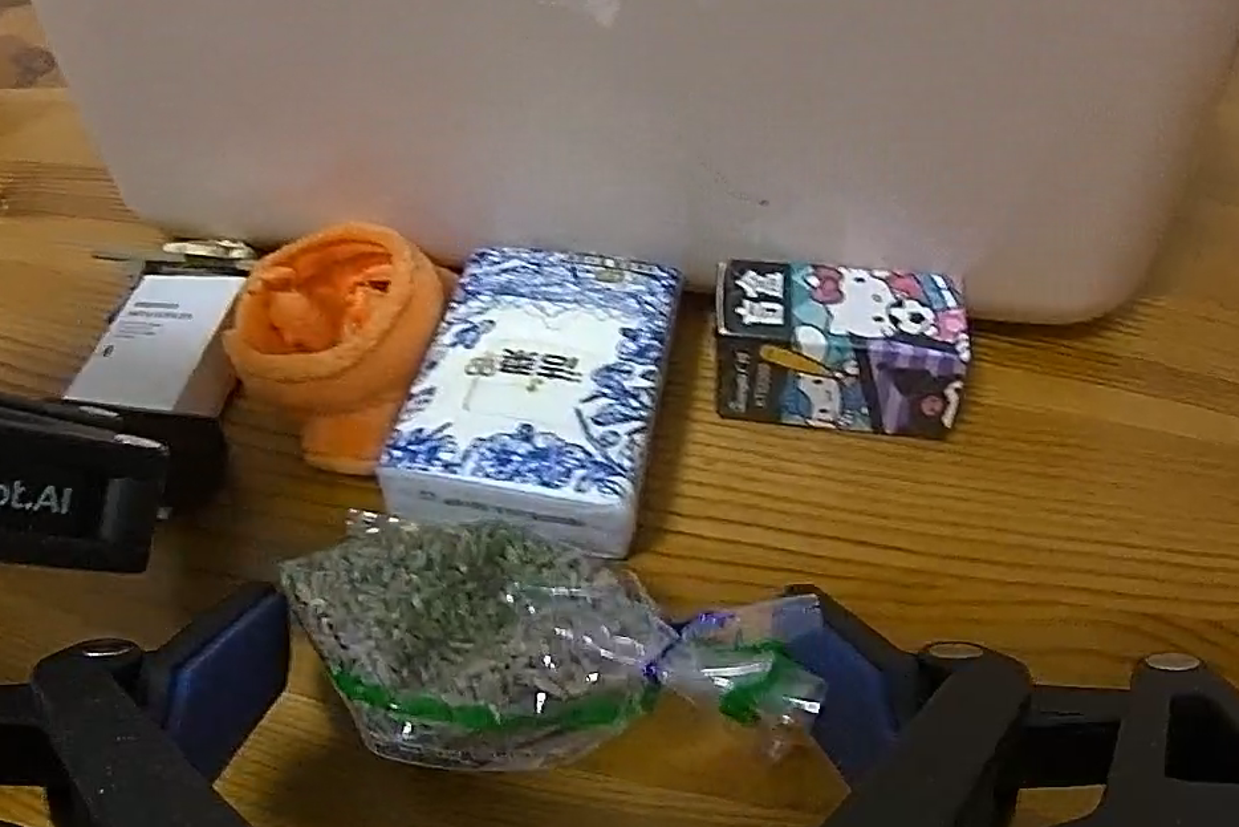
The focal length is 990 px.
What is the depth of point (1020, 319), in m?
0.206
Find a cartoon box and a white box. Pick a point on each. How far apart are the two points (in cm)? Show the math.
Cartoon box: at (843, 344), depth ≈ 18.7 cm
White box: at (166, 337), depth ≈ 21.4 cm
Gap across the image ≈ 14.4 cm
Depth gap = 21.4 - 18.7 = 2.7 cm
Total distance = sqrt(gap across the image^2 + depth gap^2) = sqrt(14.4^2 + 2.7^2) = 14.7 cm
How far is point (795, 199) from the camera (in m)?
0.192
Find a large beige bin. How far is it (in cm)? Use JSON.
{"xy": [617, 39], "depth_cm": 17.2}
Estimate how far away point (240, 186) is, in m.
0.229
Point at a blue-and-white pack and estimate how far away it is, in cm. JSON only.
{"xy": [537, 397], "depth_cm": 18.4}
